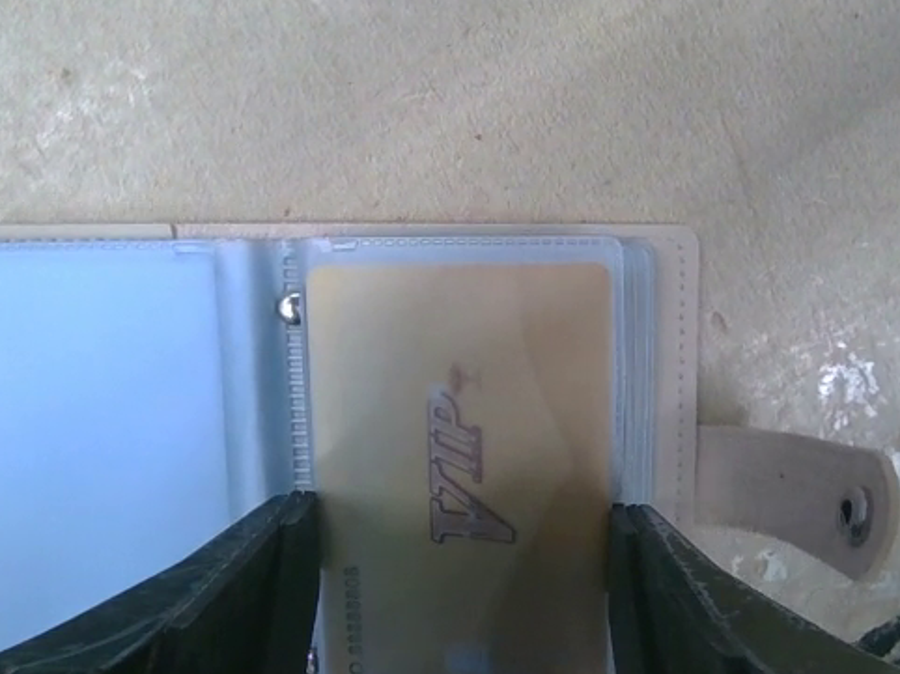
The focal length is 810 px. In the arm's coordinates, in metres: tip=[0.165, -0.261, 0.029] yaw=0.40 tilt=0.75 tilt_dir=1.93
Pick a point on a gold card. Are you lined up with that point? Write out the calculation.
Gold card: pixel (462, 439)
Where the gripper would land if lowered straight down: (467, 517)
Gap right in the picture ~ -0.001 m
Gap up in the picture ~ 0.015 m
Picture right, in the arm's axes = (cos(yaw), sin(yaw)) = (cos(0.40), sin(0.40)) = (0.921, 0.389)
Picture up, in the arm's axes = (-sin(yaw), cos(yaw)) = (-0.389, 0.921)
Move = gap right * picture right + gap up * picture up = -0.001 * (0.921, 0.389) + 0.015 * (-0.389, 0.921) = (-0.007, 0.013) m
Goal = tip + move = (0.165, -0.261) + (-0.007, 0.013) = (0.158, -0.248) m
Length of the move = sqrt((-0.007)**2 + 0.013**2) = 0.015 m
Lined up (within 0.02 m)? 0.015 < 0.02, so yes
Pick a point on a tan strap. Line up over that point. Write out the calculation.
Tan strap: pixel (798, 503)
Where the gripper would land if lowered straight down: (467, 517)
Gap right in the picture ~ 0.063 m
Gap up in the picture ~ 0.003 m
Picture right, in the arm's axes = (cos(yaw), sin(yaw)) = (cos(0.40), sin(0.40)) = (0.921, 0.389)
Picture up, in the arm's axes = (-sin(yaw), cos(yaw)) = (-0.389, 0.921)
Move = gap right * picture right + gap up * picture up = 0.063 * (0.921, 0.389) + 0.003 * (-0.389, 0.921) = (0.057, 0.027) m
Goal = tip + move = (0.165, -0.261) + (0.057, 0.027) = (0.222, -0.234) m
Length of the move = sqrt(0.057**2 + 0.027**2) = 0.063 m
Already lined up (within 0.02 m)? 0.063 >= 0.02, so no
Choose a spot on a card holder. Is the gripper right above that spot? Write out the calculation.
Card holder: pixel (68, 402)
Where the gripper would land if lowered straight down: (467, 517)
Gap right in the picture ~ -0.077 m
Gap up in the picture ~ 0.020 m
Picture right, in the arm's axes = (cos(yaw), sin(yaw)) = (cos(0.40), sin(0.40)) = (0.921, 0.389)
Picture up, in the arm's axes = (-sin(yaw), cos(yaw)) = (-0.389, 0.921)
Move = gap right * picture right + gap up * picture up = -0.077 * (0.921, 0.389) + 0.020 * (-0.389, 0.921) = (-0.079, -0.012) m
Goal = tip + move = (0.165, -0.261) + (-0.079, -0.012) = (0.086, -0.273) m
Length of the move = sqrt((-0.079)**2 + (-0.012)**2) = 0.080 m
Lined up (within 0.02 m)? 0.080 >= 0.02, so no
